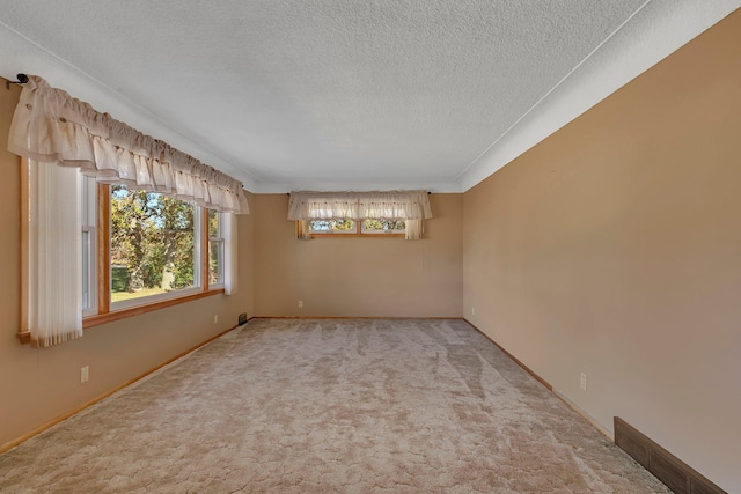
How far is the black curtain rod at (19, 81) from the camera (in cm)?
192.8
